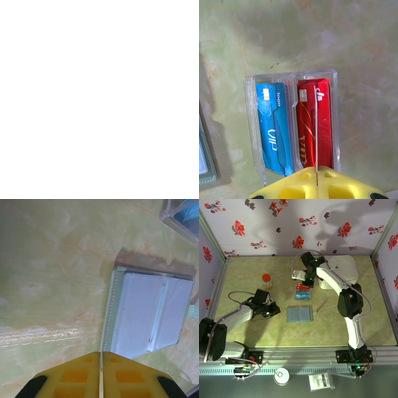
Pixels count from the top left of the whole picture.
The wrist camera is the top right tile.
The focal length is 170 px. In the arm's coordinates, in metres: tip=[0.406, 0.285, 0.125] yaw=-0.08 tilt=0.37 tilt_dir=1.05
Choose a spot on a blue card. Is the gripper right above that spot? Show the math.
Blue card: pixel (272, 129)
Spot straight below the gripper: (304, 140)
Offset right in the picture ~ -0.029 m
Offset up in the picture ~ 0.011 m
Picture right, in the arm's axes = (cos(yaw), sin(yaw)) = (cos(-0.08), sin(-0.08)) = (0.997, -0.080)
Picture up, in the arm's axes = (-sin(yaw), cos(yaw)) = (0.080, 0.997)
Move = offset right * picture right + offset up * picture up = -0.029 * (0.997, -0.080) + 0.011 * (0.080, 0.997) = (-0.028, 0.013) m
New position = tip + move = (0.406, 0.285) + (-0.028, 0.013) = (0.378, 0.298) m
Length of the move = sqrt((-0.028)**2 + 0.013**2) = 0.031 m
Lined up (within 0.02 m)? 0.031 >= 0.02, so no
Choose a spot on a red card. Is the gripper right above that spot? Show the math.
Red card: pixel (323, 120)
Spot straight below the gripper: (304, 140)
Offset right in the picture ~ 0.015 m
Offset up in the picture ~ 0.020 m
Picture right, in the arm's axes = (cos(yaw), sin(yaw)) = (cos(-0.08), sin(-0.08)) = (0.997, -0.080)
Picture up, in the arm's axes = (-sin(yaw), cos(yaw)) = (0.080, 0.997)
Move = offset right * picture right + offset up * picture up = 0.015 * (0.997, -0.080) + 0.020 * (0.080, 0.997) = (0.017, 0.019) m
New position = tip + move = (0.406, 0.285) + (0.017, 0.019) = (0.423, 0.304) m
Length of the move = sqrt(0.017**2 + 0.019**2) = 0.025 m
Lined up (within 0.02 m)? 0.025 >= 0.02, so no
